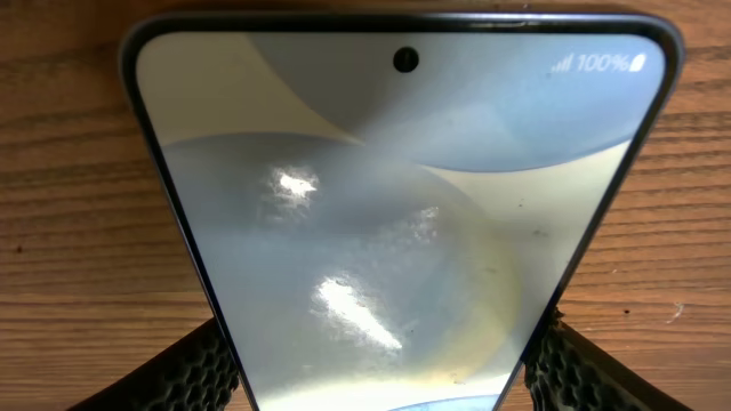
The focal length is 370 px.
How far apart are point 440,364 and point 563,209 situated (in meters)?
0.05

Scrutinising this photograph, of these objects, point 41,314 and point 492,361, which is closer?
point 492,361

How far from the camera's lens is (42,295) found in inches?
5.20

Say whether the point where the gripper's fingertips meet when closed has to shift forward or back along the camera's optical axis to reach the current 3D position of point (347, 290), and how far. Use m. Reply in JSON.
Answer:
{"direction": "back", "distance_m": 0.022}

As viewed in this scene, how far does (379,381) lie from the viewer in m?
0.09

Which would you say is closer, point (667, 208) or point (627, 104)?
point (627, 104)

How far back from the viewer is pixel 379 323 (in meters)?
0.08

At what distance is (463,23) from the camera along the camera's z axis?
0.154 feet

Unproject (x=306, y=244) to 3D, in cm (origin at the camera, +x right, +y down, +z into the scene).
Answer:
(-1.1, 0.7, 6.7)

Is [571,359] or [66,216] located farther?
[66,216]

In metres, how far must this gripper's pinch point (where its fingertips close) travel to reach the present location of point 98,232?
0.09

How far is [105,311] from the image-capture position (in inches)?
5.52

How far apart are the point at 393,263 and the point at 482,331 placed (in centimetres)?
3.0

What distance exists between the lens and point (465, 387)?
0.10 m

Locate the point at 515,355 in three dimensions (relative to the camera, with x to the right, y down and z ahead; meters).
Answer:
(0.036, 0.036, 0.089)

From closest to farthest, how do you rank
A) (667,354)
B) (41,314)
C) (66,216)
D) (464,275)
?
1. (464,275)
2. (66,216)
3. (41,314)
4. (667,354)

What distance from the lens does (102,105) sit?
9.6cm

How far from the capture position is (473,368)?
3.58 inches

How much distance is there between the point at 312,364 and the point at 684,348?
246 millimetres

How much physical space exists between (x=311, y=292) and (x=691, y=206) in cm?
16.1

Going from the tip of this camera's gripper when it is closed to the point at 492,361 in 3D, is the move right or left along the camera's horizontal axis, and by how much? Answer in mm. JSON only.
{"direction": "right", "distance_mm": 32}

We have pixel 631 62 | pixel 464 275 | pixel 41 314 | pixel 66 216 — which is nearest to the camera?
pixel 631 62

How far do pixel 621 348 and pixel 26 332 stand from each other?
0.29 metres

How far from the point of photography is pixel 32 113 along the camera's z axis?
9.6cm

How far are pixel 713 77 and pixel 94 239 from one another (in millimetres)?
204

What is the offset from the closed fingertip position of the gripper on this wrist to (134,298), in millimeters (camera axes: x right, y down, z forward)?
(-86, 1, 43)

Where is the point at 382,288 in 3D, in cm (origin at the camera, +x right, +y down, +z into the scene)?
(0.3, 1.6, 7.4)
